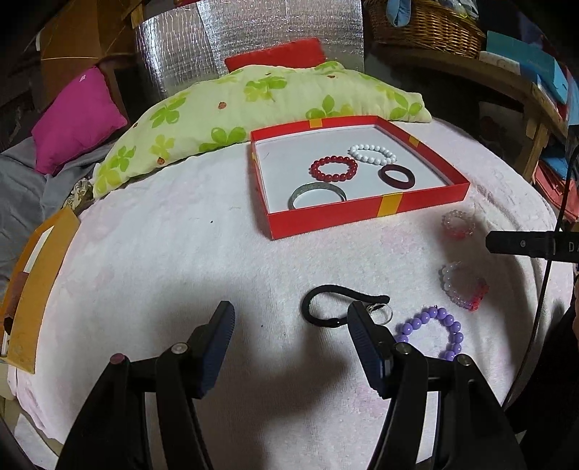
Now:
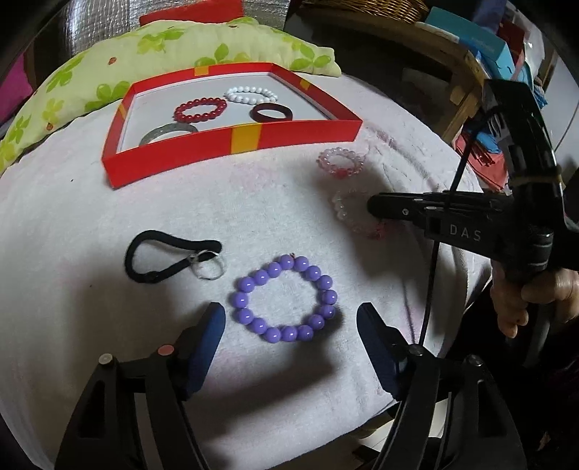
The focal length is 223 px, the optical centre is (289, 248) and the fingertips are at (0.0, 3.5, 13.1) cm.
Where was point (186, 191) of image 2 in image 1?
[347, 250]
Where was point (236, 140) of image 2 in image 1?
[382, 206]
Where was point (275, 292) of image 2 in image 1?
[423, 335]
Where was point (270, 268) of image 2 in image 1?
[422, 317]
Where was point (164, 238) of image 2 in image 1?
[345, 292]
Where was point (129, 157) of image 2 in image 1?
[292, 215]
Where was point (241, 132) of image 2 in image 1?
[387, 200]
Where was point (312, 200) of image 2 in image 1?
[443, 260]
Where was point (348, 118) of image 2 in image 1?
[459, 180]
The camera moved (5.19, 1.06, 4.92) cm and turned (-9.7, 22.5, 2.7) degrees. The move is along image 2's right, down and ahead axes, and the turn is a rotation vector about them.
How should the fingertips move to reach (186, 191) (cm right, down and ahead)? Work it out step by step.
In image 1: (347, 250)
Lens distortion: too large to triangulate
Depth by eye ≈ 15.5 cm
Right of the camera ≈ -7.9 cm
Down from the camera ≈ -4.4 cm
From the fingertips = (right, down, depth) − fingertips = (-7.9, -4.4, 15.5) − (0.0, 3.5, 13.1) = (-7.9, -7.9, 2.4) cm
If I closed now, would that point be between the fingertips? no
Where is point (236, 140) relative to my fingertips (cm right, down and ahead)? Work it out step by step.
In image 1: (382, 206)
Lens distortion: too large to triangulate
Depth by eye ≈ 17.1 cm
Right of the camera ≈ -4.5 cm
Down from the camera ≈ -9.3 cm
From the fingertips = (right, down, depth) − fingertips = (-4.5, -9.3, 17.1) − (0.0, 3.5, 13.1) = (-4.5, -12.8, 4.0) cm
If I closed now, would that point be between the fingertips? no
